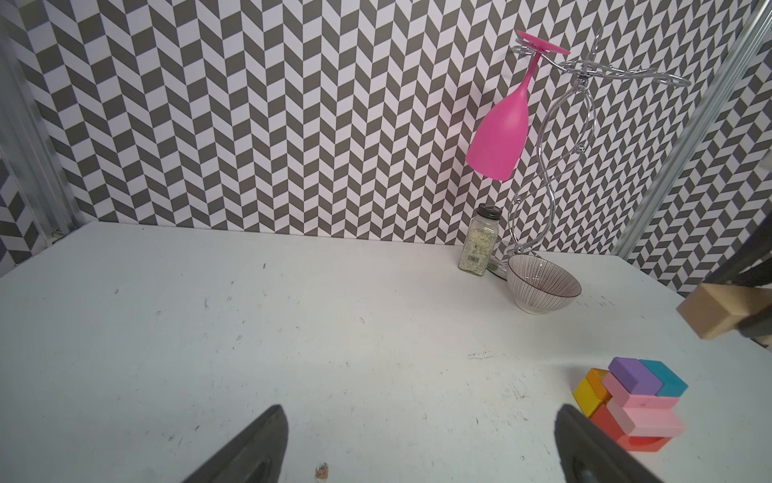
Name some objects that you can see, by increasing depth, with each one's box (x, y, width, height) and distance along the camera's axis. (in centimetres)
pink block: [606, 398, 80, 40]; 25.0 cm
teal block: [641, 359, 47, 38]; 25.4 cm
purple block: [609, 357, 54, 38]; 25.5 cm
pink block: [602, 372, 78, 37]; 26.5 cm
yellow block: [586, 368, 26, 34]; 29.6 cm
yellow block: [573, 378, 30, 40]; 30.1 cm
pink wine glass: [466, 31, 103, 150]; 41.8 cm
glass jar: [458, 203, 44, 73]; 46.9 cm
striped bowl: [507, 254, 74, 60]; 47.3 cm

